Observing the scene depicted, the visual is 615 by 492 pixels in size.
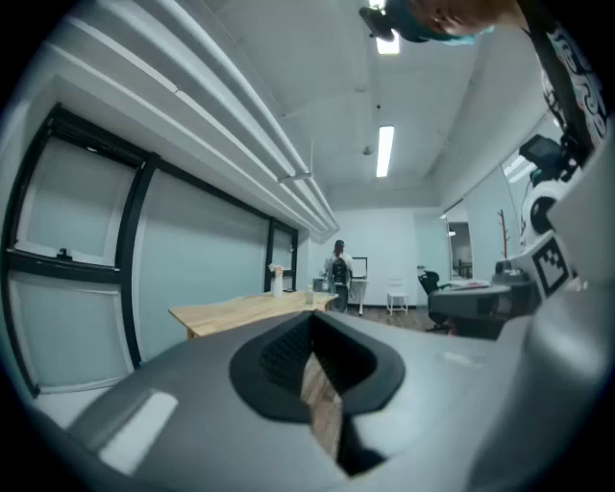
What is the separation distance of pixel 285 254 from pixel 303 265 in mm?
469

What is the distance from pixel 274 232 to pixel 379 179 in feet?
10.829

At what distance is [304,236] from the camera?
10.391ft

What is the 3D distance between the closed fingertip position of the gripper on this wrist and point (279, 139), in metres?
1.280

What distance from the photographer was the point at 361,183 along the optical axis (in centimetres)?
388.4

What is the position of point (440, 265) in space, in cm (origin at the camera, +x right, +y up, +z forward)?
(312.8, -63.2, 278.3)

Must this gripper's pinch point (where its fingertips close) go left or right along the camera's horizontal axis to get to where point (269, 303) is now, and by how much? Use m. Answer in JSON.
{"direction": "left", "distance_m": 0.363}

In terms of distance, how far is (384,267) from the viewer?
3.316 m

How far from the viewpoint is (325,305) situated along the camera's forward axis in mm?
1269

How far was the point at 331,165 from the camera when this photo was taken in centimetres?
323.7

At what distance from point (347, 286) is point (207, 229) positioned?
2.119m

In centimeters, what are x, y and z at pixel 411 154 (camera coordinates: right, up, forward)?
(221.7, 187.5, 253.4)

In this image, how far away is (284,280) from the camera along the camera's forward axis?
2739 millimetres

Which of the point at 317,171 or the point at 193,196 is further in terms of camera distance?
the point at 317,171

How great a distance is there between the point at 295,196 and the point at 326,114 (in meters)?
1.462

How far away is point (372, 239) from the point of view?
3.564 meters

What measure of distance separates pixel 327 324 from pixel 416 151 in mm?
3775

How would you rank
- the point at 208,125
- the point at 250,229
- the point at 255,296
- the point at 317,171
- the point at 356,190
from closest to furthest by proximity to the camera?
1. the point at 208,125
2. the point at 255,296
3. the point at 250,229
4. the point at 317,171
5. the point at 356,190

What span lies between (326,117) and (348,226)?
2.626 meters

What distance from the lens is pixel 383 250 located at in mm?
3408

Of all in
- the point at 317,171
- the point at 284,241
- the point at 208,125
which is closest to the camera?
the point at 208,125

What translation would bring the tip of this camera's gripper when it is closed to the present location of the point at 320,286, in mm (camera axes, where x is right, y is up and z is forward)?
(221, -1041, 3143)

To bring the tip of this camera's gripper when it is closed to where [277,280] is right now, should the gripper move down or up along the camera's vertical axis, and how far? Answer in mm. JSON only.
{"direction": "down", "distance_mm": 368}

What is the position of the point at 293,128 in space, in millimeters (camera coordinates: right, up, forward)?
(-299, 1956, 2176)

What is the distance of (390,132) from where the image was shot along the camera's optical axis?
164.7 cm

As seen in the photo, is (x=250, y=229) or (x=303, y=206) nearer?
(x=250, y=229)

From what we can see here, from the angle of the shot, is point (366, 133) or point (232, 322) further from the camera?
point (366, 133)
